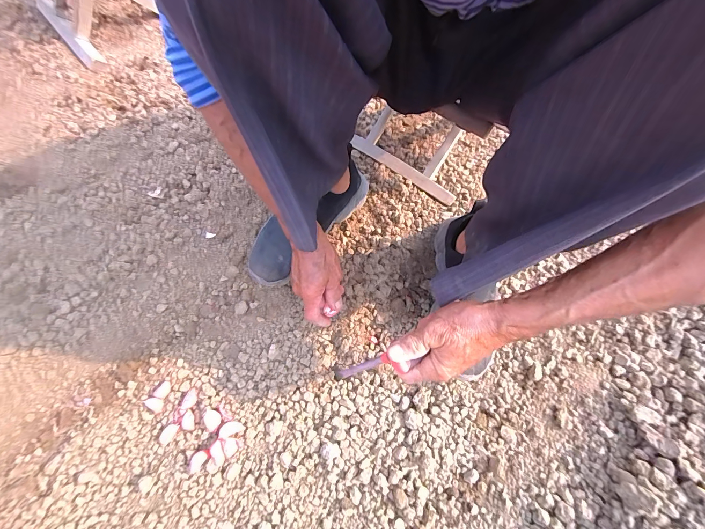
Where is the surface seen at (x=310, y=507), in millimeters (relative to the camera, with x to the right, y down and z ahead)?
(-59, 338, 436)

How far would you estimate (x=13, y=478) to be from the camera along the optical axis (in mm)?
434

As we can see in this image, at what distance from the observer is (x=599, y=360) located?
508 millimetres

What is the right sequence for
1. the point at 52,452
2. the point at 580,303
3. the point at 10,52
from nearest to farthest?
the point at 580,303 → the point at 52,452 → the point at 10,52

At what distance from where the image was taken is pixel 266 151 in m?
0.249

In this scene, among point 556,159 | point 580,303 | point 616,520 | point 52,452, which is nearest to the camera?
point 556,159

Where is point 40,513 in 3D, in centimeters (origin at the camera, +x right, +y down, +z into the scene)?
(-41.7, 33.2, 41.8)

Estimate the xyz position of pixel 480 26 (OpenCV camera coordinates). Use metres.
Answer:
(0.123, -0.229, 0.301)

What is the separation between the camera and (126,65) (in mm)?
734

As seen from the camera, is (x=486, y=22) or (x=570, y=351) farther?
(x=570, y=351)

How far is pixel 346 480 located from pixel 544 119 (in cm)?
49.1

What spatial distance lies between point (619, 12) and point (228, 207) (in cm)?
57.7

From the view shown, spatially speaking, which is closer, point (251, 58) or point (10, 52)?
point (251, 58)

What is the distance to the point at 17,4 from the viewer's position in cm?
82.3

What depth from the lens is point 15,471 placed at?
1.438 ft

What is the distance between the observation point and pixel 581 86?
0.596 feet

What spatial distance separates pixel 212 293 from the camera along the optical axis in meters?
0.542

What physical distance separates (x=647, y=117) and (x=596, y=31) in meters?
0.052

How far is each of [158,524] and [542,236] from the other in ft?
1.905

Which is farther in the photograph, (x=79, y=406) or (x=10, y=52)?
(x=10, y=52)

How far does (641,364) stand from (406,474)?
0.412 meters

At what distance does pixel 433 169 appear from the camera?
0.626 meters

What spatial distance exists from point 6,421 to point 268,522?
41.4 cm
